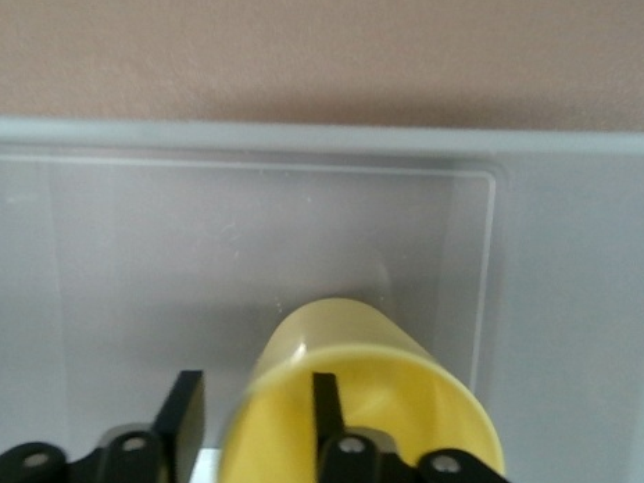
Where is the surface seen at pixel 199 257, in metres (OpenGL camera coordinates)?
(-0.051, -0.006, -0.220)

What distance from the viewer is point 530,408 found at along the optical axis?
0.239 m

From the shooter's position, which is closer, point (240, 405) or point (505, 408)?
point (240, 405)

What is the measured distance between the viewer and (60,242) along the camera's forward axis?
8.46 inches

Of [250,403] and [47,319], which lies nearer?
[250,403]

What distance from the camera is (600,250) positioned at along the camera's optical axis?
0.743ft

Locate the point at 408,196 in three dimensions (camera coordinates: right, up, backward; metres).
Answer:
(0.035, 0.018, -0.218)

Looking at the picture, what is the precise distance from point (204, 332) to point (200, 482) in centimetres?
7.0

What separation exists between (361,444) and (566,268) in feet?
0.477

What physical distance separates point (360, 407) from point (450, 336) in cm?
4.9

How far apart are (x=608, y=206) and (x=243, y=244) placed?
0.488 feet

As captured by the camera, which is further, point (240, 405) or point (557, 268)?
point (557, 268)

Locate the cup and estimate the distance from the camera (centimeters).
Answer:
(383, 415), 20.9 centimeters

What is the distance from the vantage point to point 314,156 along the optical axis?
0.213 meters

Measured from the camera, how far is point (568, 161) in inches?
8.61

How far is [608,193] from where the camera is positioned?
22.2 cm

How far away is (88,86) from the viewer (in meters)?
0.204

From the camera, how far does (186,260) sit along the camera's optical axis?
22.0cm
